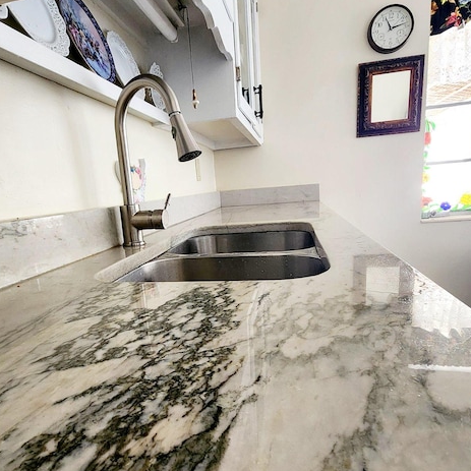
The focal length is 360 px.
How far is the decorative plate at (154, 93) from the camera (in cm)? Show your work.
Edges: (154, 62), (158, 109)
True span ≈ 16.7 cm
Span in pixels = √((158 - 154)² + (109 - 62)²) = 47 px
Depth = focal length × true span / span in pixels = 360 × 16.7 / 47 = 127.9 cm
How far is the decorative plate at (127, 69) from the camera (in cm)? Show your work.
Edges: (107, 31), (143, 99)
True span ≈ 22.8 cm
Span in pixels = √((143 - 107)² + (99 - 31)²) = 77 px
Depth = focal length × true span / span in pixels = 360 × 22.8 / 77 = 106.6 cm
